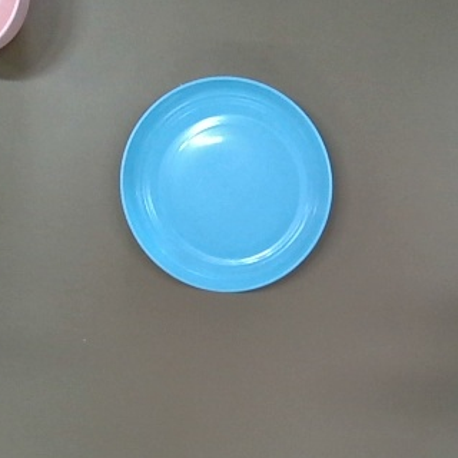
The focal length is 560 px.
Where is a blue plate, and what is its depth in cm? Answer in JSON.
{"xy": [226, 185], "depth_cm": 53.3}
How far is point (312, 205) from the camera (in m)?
0.529
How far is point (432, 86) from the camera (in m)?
0.514
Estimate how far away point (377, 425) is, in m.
0.583
